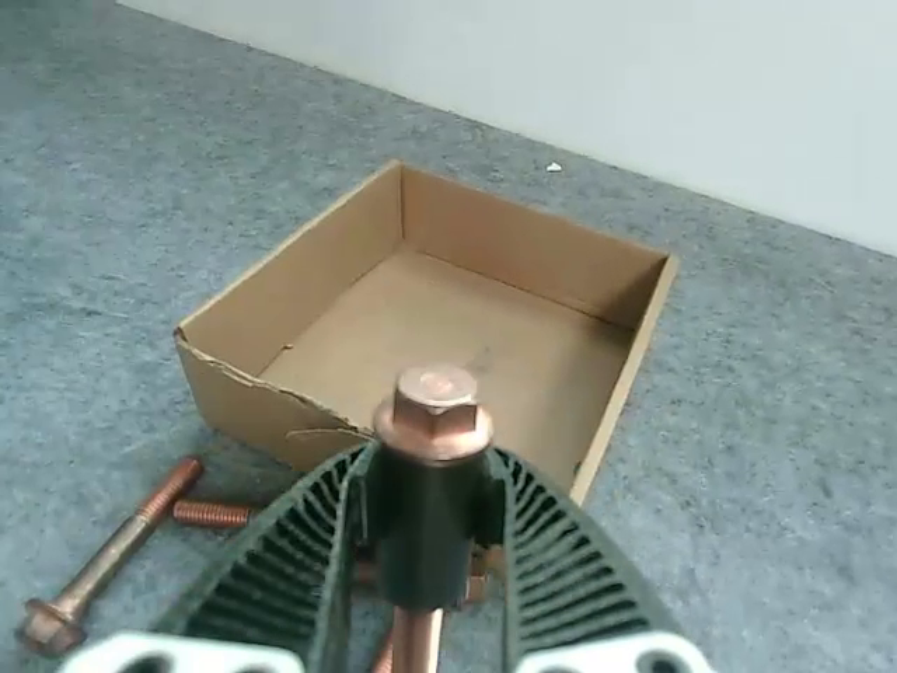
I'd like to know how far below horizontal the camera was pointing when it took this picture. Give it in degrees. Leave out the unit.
44
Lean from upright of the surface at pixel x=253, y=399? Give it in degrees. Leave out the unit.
3
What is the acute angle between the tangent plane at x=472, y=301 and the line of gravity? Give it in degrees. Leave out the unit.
90
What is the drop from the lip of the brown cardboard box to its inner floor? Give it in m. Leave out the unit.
0.051
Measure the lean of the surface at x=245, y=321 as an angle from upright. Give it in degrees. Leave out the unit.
3
